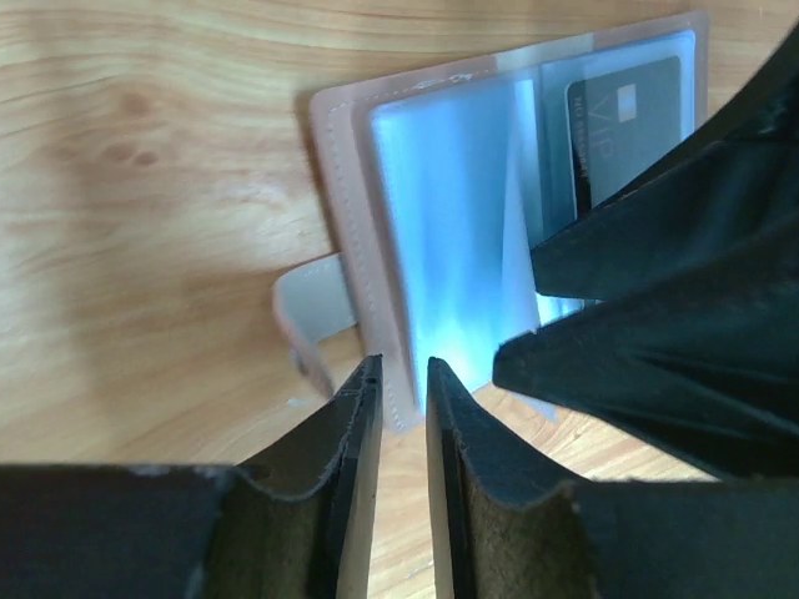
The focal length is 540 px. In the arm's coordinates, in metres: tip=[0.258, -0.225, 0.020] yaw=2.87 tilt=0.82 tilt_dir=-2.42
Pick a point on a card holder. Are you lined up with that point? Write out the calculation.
Card holder: at (477, 149)
Where the gripper would land, going straight down: (380, 354)
Gap right in the image ≈ 0.027 m
Gap up in the image ≈ 0.059 m
Image right, in the arm's axes = (cos(yaw), sin(yaw)) = (cos(2.87), sin(2.87)) = (-0.963, 0.268)
Image up, in the arm's axes = (-sin(yaw), cos(yaw)) = (-0.268, -0.963)
Move = gap right × image right + gap up × image up = 0.027 × (-0.963, 0.268) + 0.059 × (-0.268, -0.963) = (-0.042, -0.050) m
Target = tip + move = (0.258, -0.225) + (-0.042, -0.050) = (0.216, -0.275) m
Length of the move = √((-0.042)² + (-0.050)²) = 0.065 m
Lined up (within 0.02 m)? 0.065 ≥ 0.02, so no
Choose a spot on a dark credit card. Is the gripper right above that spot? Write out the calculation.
Dark credit card: at (624, 105)
Where the gripper would land, going straight down: (380, 354)
Gap right in the image ≈ 0.085 m
Gap up in the image ≈ 0.076 m
Image right, in the arm's axes = (cos(yaw), sin(yaw)) = (cos(2.87), sin(2.87)) = (-0.963, 0.268)
Image up, in the arm's axes = (-sin(yaw), cos(yaw)) = (-0.268, -0.963)
Move = gap right × image right + gap up × image up = 0.085 × (-0.963, 0.268) + 0.076 × (-0.268, -0.963) = (-0.102, -0.050) m
Target = tip + move = (0.258, -0.225) + (-0.102, -0.050) = (0.156, -0.275) m
Length of the move = √((-0.102)² + (-0.050)²) = 0.114 m
Lined up (within 0.02 m)? 0.114 ≥ 0.02, so no
